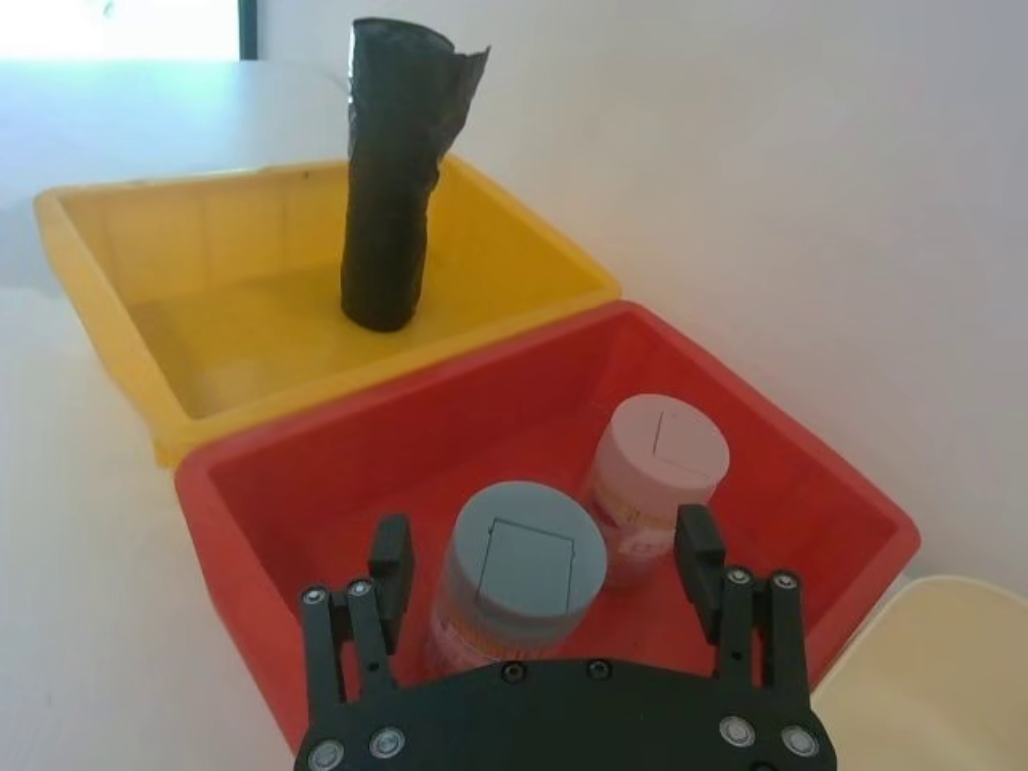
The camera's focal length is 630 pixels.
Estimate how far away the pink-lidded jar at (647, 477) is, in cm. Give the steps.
Real size ≈ 5.8 cm
Edges: (615, 527), (693, 407)
Size in pixels = √((693 - 615)² + (527 - 407)²) = 143 px
Depth = focal length · real size / size in pixels = 630 · 5.8 / 143 = 25.6 cm
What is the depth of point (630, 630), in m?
0.27
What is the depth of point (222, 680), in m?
0.22
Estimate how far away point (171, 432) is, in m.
0.21
